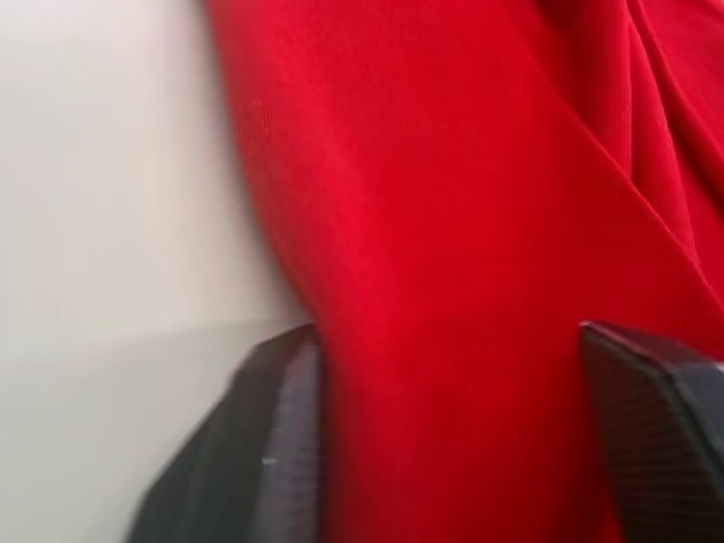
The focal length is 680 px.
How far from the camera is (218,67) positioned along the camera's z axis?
12.2cm

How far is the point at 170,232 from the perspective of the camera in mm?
112

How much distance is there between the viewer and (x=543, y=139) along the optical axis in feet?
0.402

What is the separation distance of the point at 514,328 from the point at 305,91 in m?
0.051

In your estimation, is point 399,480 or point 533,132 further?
point 533,132

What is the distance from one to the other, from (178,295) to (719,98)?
0.126m

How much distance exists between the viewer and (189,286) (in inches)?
4.25

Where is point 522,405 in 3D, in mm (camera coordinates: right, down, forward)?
(23, 19, 96)

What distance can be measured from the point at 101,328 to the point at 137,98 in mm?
45

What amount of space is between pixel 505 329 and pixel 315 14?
0.217ft

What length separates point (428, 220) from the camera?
0.358ft

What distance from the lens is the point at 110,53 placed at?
12.7 cm

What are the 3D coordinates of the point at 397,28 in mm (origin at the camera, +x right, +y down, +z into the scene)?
(7, -46, 129)

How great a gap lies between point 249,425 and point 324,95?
0.063 m

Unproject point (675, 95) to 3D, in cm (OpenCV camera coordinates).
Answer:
(6.8, -3.8, 14.4)

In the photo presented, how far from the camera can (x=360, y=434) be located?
87 millimetres

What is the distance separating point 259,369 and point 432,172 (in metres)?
0.053

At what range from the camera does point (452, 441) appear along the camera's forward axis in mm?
91

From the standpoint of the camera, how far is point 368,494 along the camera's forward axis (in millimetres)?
84
